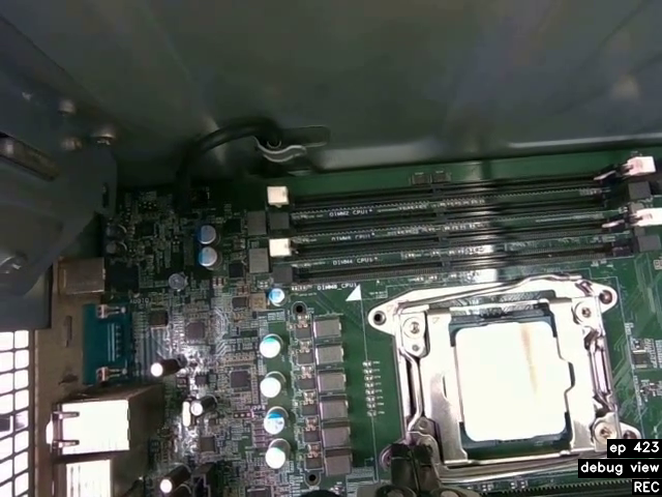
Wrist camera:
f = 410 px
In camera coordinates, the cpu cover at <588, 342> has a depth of 161 millimeters.
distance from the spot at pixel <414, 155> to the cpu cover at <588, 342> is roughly 103 millimeters
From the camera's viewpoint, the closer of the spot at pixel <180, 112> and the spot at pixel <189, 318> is the spot at pixel <180, 112>.
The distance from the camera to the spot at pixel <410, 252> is 171 millimeters.
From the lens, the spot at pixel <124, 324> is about 166 millimeters away.
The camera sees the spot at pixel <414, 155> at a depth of 173 millimeters.
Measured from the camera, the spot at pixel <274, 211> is 162 millimeters away.
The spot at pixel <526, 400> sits 157 millimeters from the camera.
